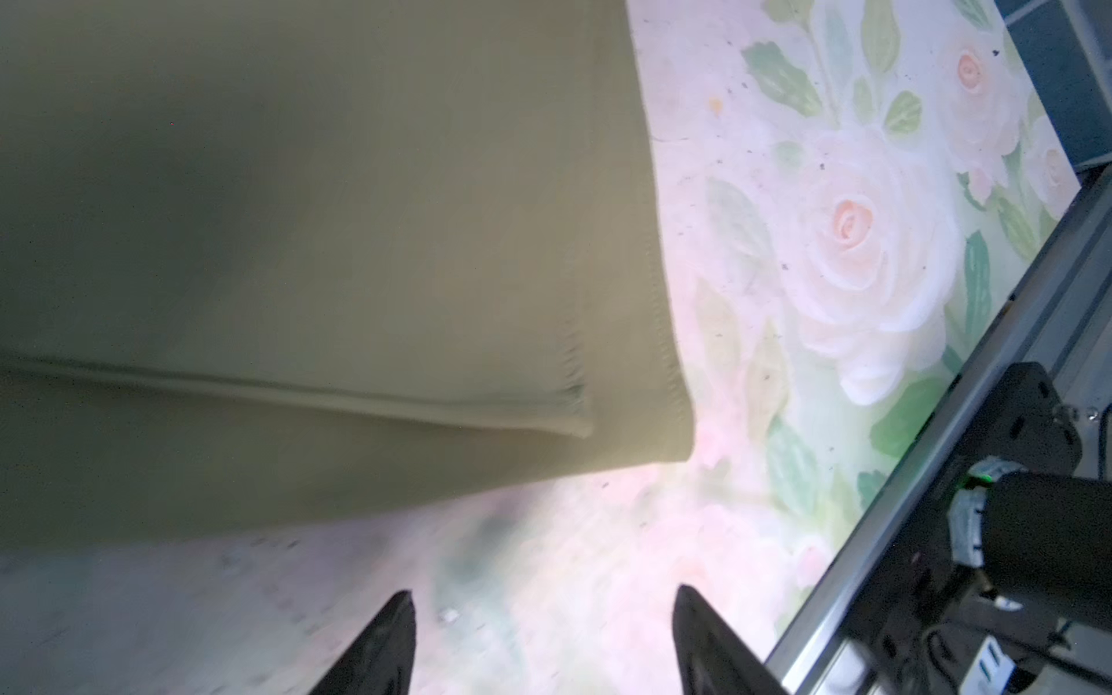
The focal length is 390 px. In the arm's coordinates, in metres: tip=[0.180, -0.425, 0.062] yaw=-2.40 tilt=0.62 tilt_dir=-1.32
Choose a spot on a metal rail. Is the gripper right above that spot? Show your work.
Metal rail: at (962, 386)
Where the gripper would land: (495, 534)
Error right in the picture ≈ 0.270 m
Error up in the picture ≈ 0.051 m
Picture right, in the arm's axes = (cos(yaw), sin(yaw)) = (cos(-2.40), sin(-2.40)) = (-0.737, -0.675)
Picture up, in the arm's axes = (-sin(yaw), cos(yaw)) = (0.675, -0.737)
Move = error right * picture right + error up * picture up = 0.270 * (-0.737, -0.675) + 0.051 * (0.675, -0.737) = (-0.165, -0.220) m
New position = tip + move = (0.180, -0.425) + (-0.165, -0.220) = (0.015, -0.645) m
Length of the move = sqrt((-0.165)^2 + (-0.220)^2) = 0.275 m
Lined up (within 0.02 m)? 0.275 >= 0.02, so no
